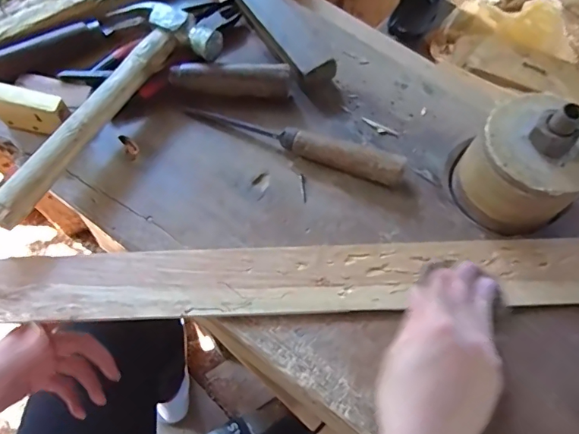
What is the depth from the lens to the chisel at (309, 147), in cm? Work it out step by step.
Edge pixels: (188, 108), (403, 175)
True size across the view ≈ 22.3 cm
Apparent size = sqrt((403 - 188)^2 + (175 - 108)^2) = 225 px
Focal length ≈ 450 px
Distance = focal length * true size / apparent size = 450 * 22.3 / 225 = 44.6 cm
